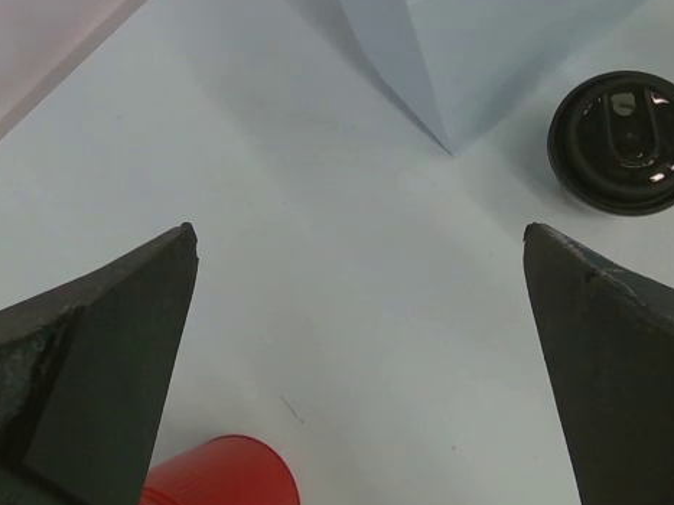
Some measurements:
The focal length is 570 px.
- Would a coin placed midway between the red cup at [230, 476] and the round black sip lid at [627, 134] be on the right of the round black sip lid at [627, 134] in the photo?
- no
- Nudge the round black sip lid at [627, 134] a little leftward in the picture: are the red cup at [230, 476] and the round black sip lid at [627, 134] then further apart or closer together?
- closer together
